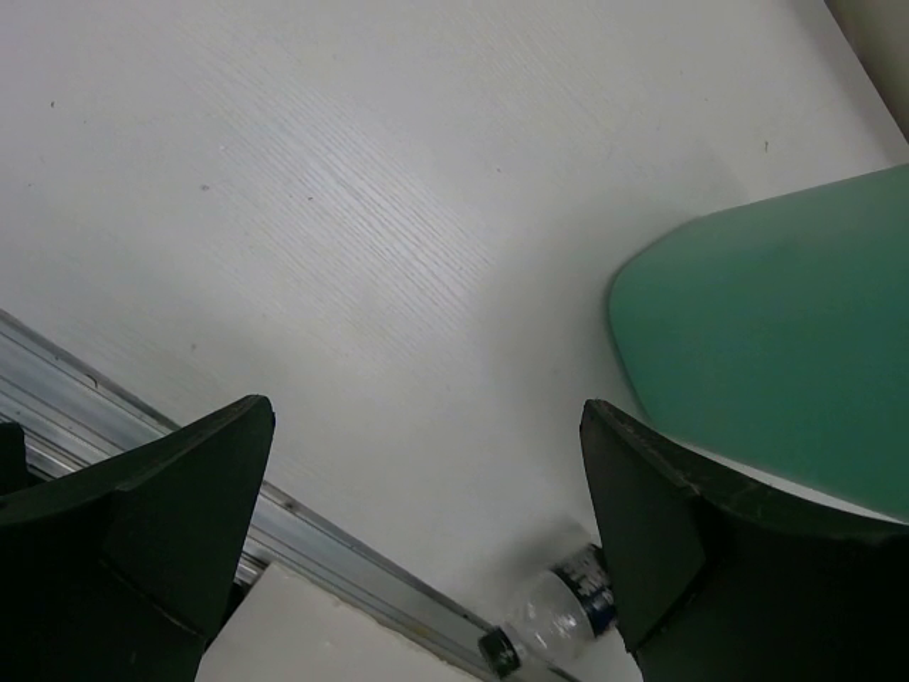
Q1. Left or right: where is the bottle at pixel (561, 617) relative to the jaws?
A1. Right.

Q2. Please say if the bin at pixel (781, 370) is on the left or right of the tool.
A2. Right.

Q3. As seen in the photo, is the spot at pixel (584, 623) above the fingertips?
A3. No.

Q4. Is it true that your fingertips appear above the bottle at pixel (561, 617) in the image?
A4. Yes.

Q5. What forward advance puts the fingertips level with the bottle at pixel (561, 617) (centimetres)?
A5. 1.2 cm.

